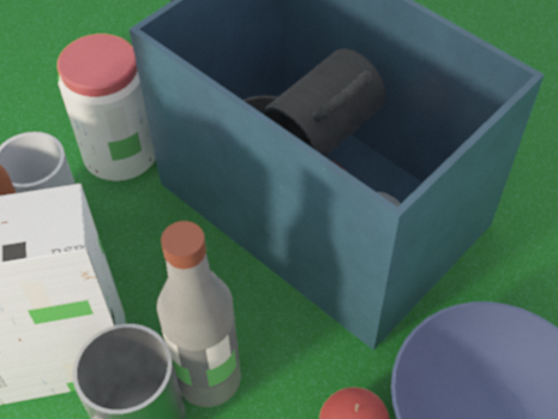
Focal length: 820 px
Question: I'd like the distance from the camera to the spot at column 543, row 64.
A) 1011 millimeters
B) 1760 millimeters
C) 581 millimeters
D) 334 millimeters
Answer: A) 1011 millimeters

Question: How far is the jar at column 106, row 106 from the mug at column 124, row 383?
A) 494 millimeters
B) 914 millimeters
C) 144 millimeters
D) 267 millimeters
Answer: D) 267 millimeters

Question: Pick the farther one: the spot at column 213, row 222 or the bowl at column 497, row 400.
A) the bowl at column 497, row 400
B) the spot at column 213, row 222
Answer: B) the spot at column 213, row 222

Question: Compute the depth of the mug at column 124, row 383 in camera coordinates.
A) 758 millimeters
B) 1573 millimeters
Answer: A) 758 millimeters

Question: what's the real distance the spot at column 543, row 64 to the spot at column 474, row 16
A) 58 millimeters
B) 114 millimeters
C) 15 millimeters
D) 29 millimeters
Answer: B) 114 millimeters

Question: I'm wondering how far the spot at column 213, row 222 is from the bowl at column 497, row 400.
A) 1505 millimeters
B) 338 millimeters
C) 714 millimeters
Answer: B) 338 millimeters

